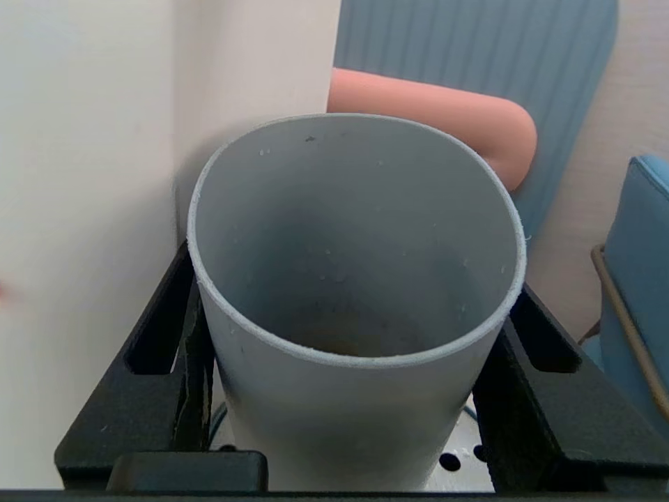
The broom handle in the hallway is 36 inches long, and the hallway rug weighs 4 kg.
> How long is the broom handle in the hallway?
36 inches
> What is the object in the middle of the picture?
It is a plain grey cup with an open top.
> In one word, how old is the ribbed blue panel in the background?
Unknown
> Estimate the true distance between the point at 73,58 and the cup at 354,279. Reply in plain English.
The straight-line distance between the point at 73,58 and the cup at 354,279 is 100 millimetres.
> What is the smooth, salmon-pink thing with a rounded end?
A pink cylinder-shaped object, like a padded roll.
